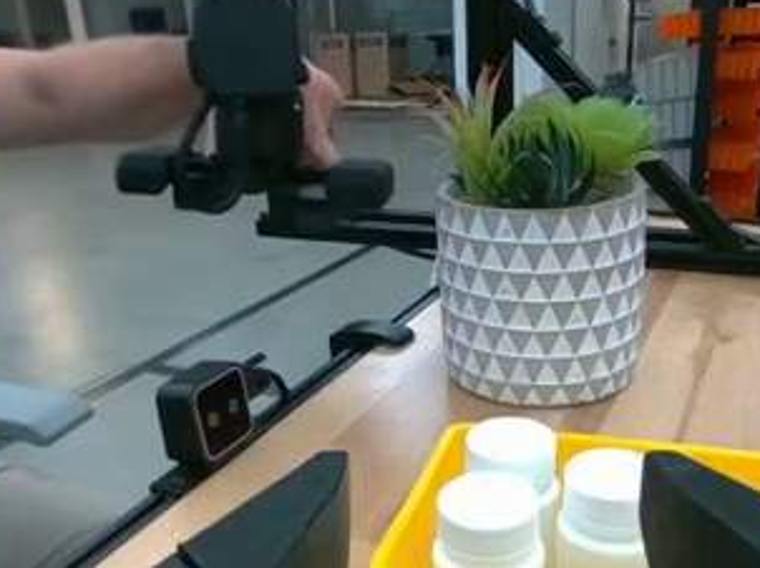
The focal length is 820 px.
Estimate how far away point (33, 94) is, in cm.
53.7
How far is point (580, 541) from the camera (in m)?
0.28
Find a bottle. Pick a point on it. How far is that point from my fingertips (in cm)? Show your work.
Where the fingertips would meet: pixel (493, 483), depth: about 10.9 cm
Bottle: pixel (486, 549), depth: about 27.8 cm
Ahead = object depth - fingertip depth = 27.8 - 10.9 = 16.9 cm
Right of the fingertips: about 1.4 cm
Down from the fingertips: about 5.1 cm
Total distance = sqrt(ahead^2 + right^2 + down^2) = sqrt(16.9^2 + 1.4^2 + 5.1^2) = 17.7 cm
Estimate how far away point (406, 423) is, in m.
0.49
